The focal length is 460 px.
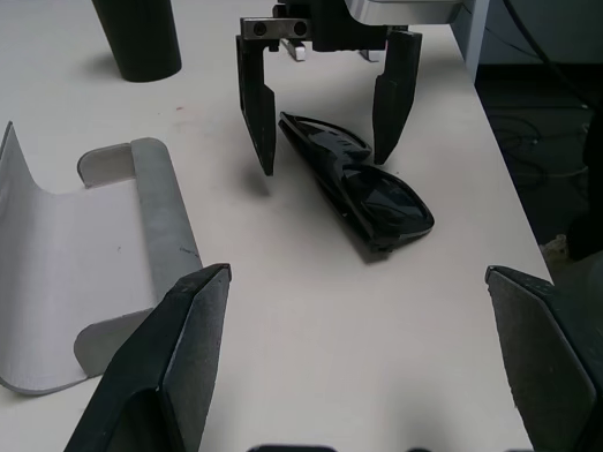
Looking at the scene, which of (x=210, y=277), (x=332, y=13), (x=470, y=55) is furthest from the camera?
(x=470, y=55)

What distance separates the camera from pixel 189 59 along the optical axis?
0.477 m

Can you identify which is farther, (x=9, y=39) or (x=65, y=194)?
(x=9, y=39)

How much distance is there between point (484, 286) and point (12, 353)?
208 mm

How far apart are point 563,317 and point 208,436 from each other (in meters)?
0.131

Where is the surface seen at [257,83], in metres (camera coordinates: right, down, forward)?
(-0.023, -0.075, 0.238)

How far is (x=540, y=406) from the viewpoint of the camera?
8.7 centimetres

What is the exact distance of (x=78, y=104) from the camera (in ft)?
1.338

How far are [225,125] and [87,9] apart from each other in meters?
0.481

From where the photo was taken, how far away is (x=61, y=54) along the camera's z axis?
0.518m

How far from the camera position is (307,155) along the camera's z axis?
293mm

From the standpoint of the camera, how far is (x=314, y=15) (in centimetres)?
21.4

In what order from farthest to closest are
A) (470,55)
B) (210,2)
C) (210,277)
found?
1. (470,55)
2. (210,2)
3. (210,277)

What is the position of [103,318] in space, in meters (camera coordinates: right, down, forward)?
(-0.092, 0.043, 0.211)

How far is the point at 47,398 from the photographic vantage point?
183 millimetres

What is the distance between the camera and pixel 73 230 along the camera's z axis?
0.266 metres

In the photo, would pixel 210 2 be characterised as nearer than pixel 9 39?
No

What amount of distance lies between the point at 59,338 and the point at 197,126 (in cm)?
20.1

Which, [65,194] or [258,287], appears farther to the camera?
[65,194]

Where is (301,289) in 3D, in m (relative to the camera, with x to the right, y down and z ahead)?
(0.000, 0.031, 0.216)

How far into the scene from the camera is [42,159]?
334mm

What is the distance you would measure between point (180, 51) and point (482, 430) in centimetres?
47.5

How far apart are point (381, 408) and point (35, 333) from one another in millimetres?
157
